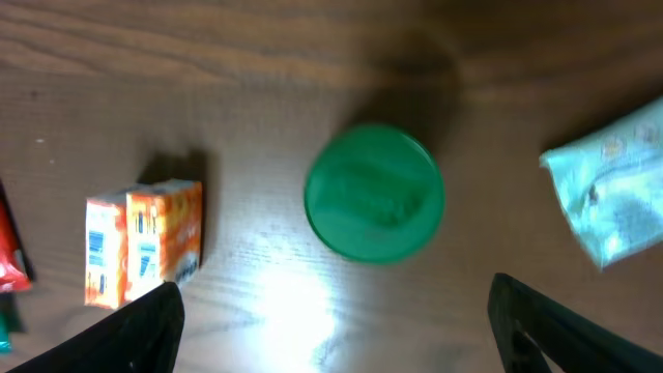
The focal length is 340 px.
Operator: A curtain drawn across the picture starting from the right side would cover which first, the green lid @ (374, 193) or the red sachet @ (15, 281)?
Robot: the green lid
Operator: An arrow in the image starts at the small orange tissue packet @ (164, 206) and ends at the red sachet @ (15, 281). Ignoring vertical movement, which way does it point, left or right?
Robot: left
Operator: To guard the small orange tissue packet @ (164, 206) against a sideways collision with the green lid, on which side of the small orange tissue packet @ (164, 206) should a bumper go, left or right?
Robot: right
